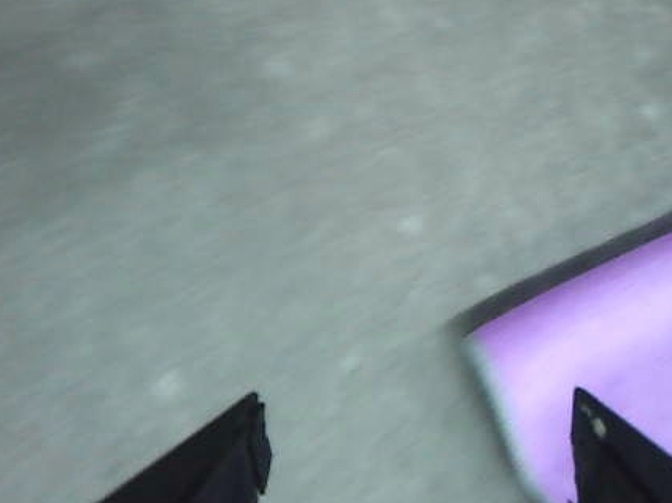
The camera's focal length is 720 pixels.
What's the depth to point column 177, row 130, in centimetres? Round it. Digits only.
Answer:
31
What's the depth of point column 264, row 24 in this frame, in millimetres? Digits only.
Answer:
308
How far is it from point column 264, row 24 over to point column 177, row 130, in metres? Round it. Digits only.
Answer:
0.06
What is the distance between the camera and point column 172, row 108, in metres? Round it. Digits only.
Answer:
0.31
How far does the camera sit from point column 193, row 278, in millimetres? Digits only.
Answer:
316
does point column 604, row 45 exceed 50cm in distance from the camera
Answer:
no
